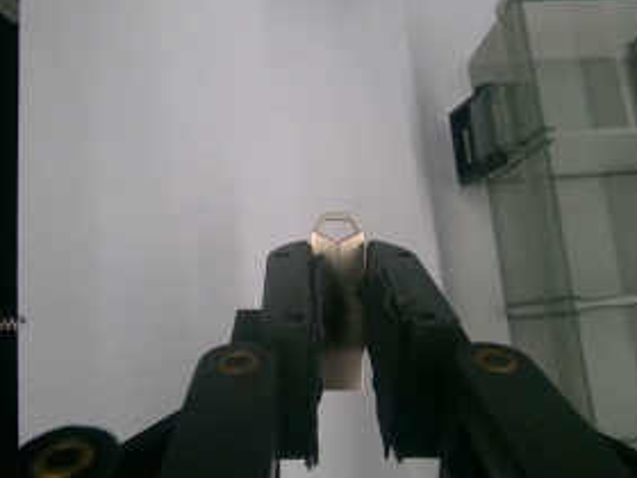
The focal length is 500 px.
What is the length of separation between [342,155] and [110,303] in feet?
0.31

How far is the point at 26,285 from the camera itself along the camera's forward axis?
0.524 ft

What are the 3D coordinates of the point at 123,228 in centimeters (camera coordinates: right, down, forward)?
(-6.7, -0.3, 16.7)

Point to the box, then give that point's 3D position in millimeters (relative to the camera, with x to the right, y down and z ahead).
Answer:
[635, 205], at (117, -12, 188)

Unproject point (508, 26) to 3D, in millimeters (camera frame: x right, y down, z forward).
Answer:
(57, -64, 152)

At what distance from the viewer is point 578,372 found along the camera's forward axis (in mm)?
133

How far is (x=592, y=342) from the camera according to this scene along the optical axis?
176mm

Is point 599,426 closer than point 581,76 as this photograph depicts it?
Yes

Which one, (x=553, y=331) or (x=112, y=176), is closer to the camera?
(x=553, y=331)

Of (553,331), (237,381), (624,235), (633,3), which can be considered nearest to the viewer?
(237,381)

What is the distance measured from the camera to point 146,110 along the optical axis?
175 mm

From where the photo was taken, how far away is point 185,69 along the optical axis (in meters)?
0.18

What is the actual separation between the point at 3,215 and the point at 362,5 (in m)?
0.15

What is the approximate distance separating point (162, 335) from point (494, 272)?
11.8 cm

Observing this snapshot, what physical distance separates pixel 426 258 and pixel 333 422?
0.07 meters

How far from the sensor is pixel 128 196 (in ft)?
0.55

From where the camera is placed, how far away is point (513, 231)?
0.537 feet

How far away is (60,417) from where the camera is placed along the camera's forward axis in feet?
0.50
